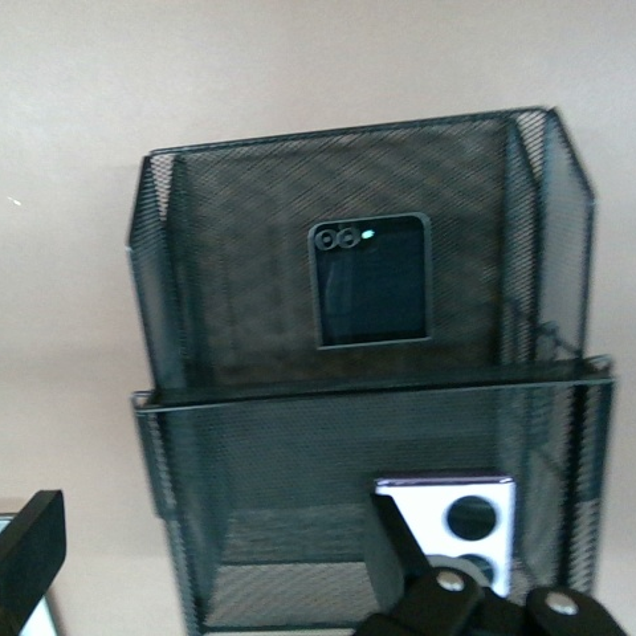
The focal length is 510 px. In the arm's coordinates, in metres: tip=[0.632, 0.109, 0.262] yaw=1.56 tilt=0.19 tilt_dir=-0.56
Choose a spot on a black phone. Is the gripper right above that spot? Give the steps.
Black phone: pixel (370, 265)
Spot straight below the gripper: (268, 305)
Error right in the image ≈ 0.067 m
Error up in the image ≈ 0.048 m
Image right, in the arm's axes = (cos(yaw), sin(yaw)) = (cos(1.56), sin(1.56)) = (0.011, 1.000)
Image up, in the arm's axes = (-sin(yaw), cos(yaw)) = (-1.000, 0.011)
Move = error right × image right + error up × image up = 0.067 × (0.011, 1.000) + 0.048 × (-1.000, 0.011) = (-0.047, 0.068) m
Target = tip + move = (0.632, 0.109) + (-0.047, 0.068) = (0.585, 0.177) m
Distance to move = √((-0.047)² + 0.068²) = 0.083 m
Lined up (within 0.02 m)? 0.083 ≥ 0.02, so no
